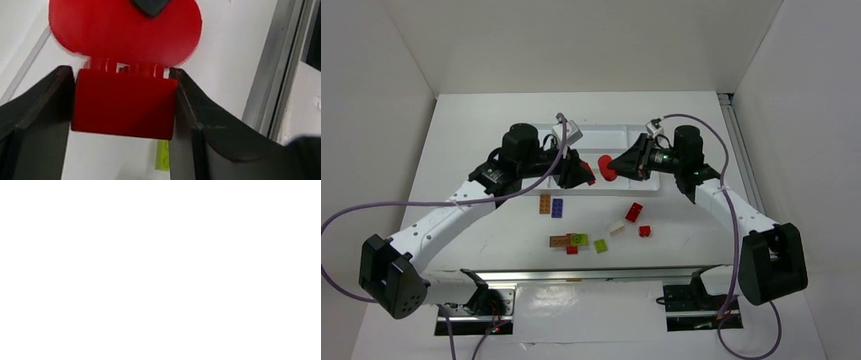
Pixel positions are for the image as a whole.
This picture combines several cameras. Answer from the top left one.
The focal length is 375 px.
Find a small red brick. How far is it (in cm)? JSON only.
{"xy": [122, 106], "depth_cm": 13.1}
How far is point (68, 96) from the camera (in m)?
0.131
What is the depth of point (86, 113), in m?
0.130
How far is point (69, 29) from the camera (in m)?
0.141
